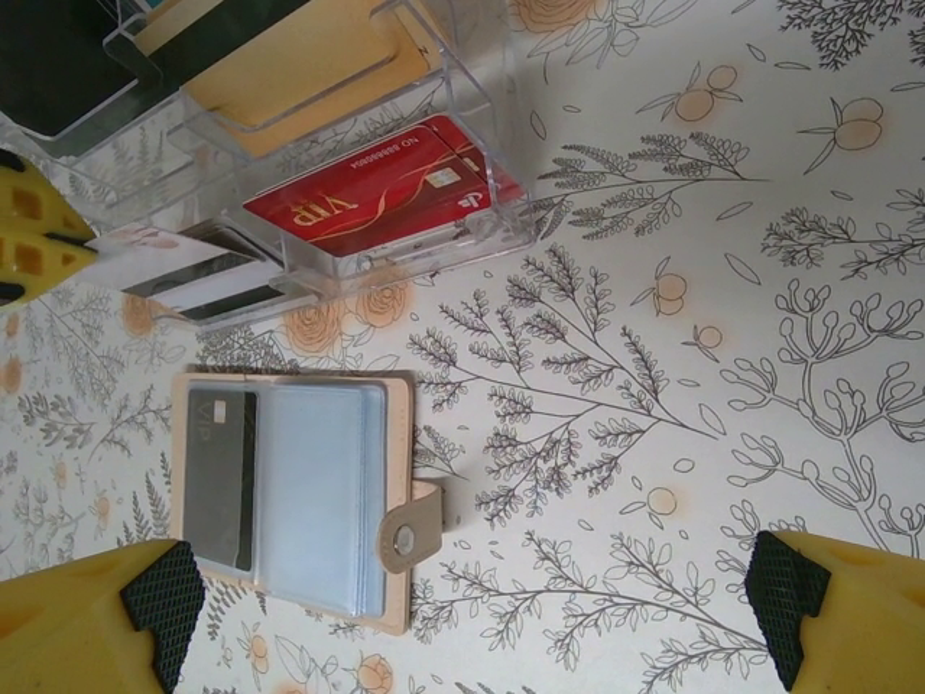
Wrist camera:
* **L/R of the red card @ (406, 187) w.r.t. gripper:** left
* **Gripper-view vertical move to the red card @ (406, 187):** up
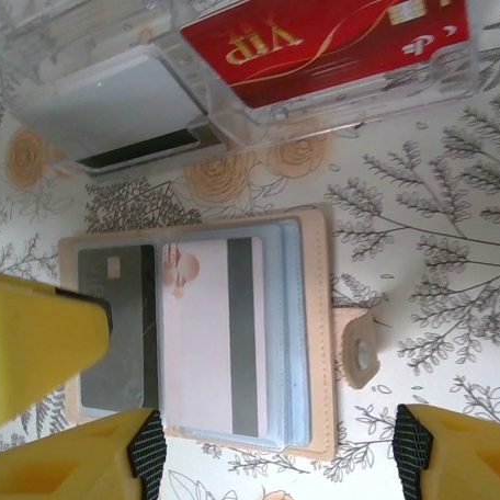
* **Gripper-view vertical move to the red card:** up
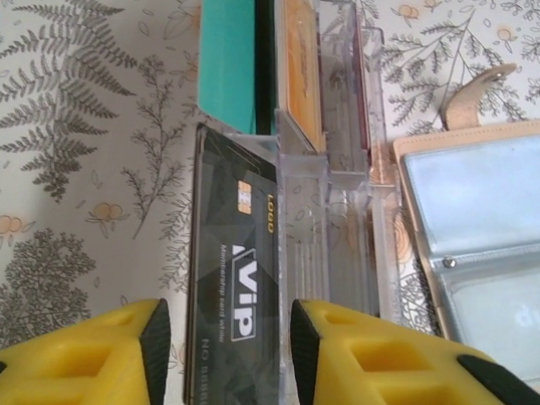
* **Gripper-view vertical move to the grey-looking credit card:** down
